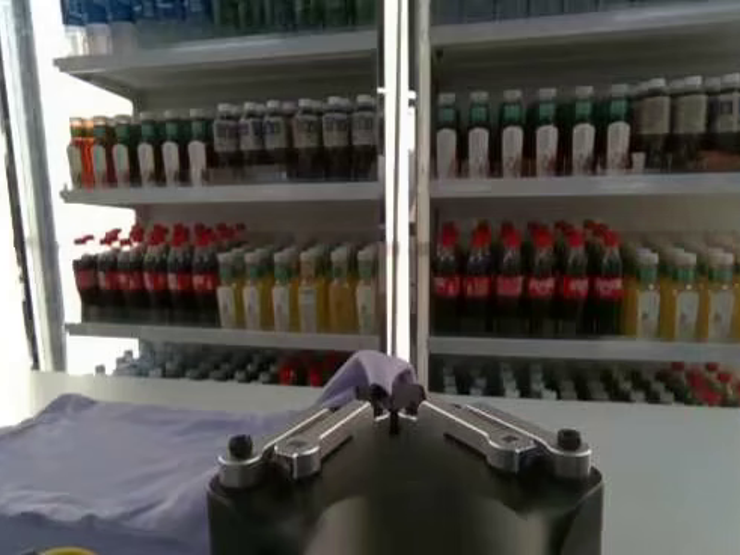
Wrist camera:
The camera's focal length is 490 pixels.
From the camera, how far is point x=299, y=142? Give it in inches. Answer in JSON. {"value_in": 47.5}
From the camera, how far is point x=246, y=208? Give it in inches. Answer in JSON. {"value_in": 61.0}
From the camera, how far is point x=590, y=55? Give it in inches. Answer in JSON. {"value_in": 47.7}
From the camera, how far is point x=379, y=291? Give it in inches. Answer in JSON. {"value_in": 46.4}
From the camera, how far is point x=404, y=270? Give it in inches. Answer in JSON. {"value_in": 41.0}
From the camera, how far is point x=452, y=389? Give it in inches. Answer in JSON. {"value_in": 47.8}
